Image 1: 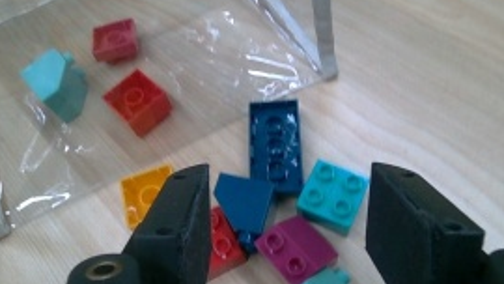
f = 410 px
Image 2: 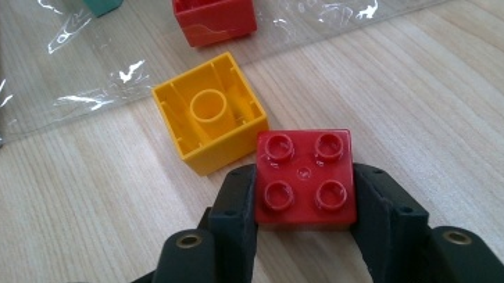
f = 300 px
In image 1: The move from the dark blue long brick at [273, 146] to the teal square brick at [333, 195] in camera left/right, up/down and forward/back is 3 centimetres right, 3 centimetres down and 3 centimetres back.
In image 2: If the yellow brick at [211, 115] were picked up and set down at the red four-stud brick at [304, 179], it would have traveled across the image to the right.
